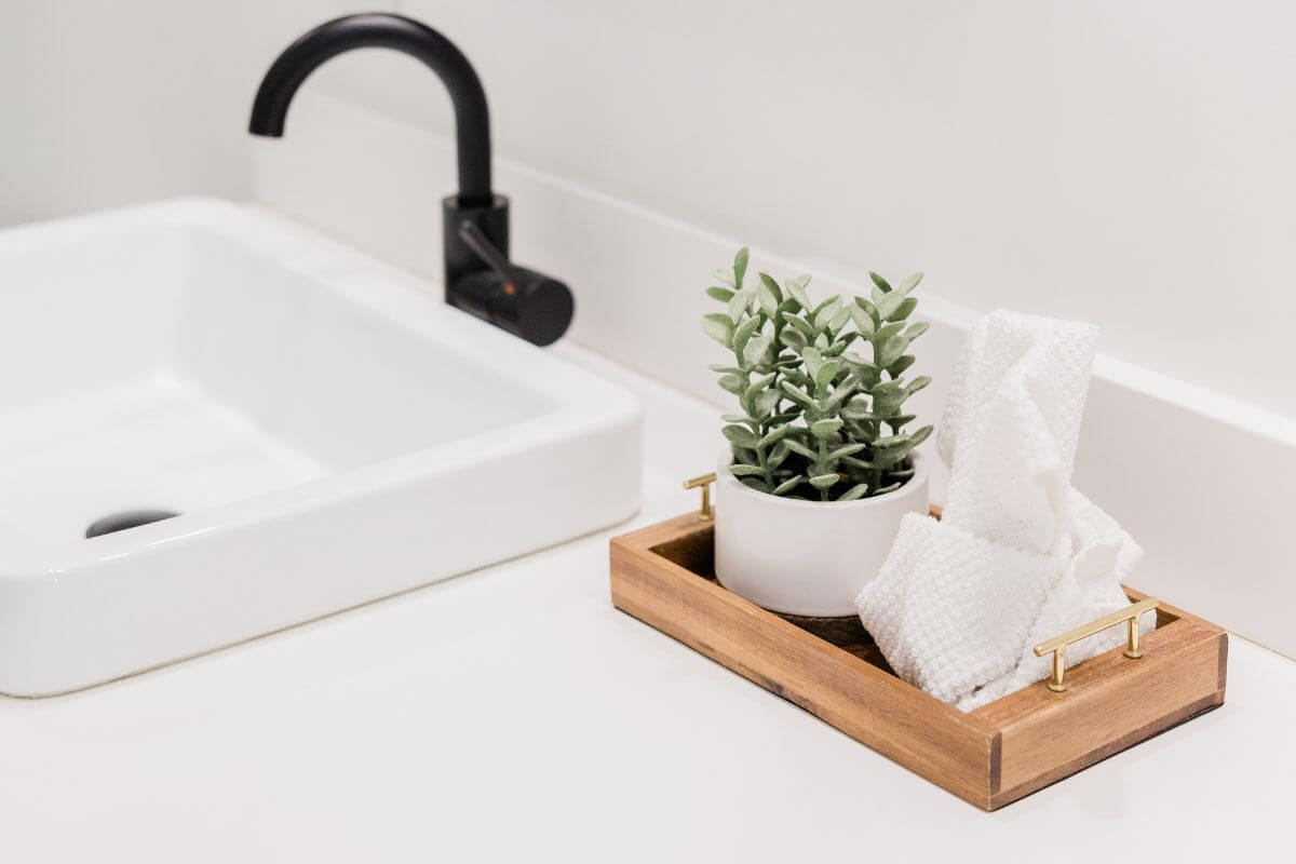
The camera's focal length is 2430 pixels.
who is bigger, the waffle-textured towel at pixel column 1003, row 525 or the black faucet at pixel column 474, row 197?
the black faucet

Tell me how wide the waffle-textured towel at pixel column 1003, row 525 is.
0.11m

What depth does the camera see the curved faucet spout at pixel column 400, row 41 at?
1.58m

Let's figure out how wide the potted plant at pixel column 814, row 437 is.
0.10m

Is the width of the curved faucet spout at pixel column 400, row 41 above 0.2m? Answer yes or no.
no

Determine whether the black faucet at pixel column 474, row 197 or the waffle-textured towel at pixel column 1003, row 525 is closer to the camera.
the waffle-textured towel

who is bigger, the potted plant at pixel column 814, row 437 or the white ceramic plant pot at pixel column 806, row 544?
the potted plant

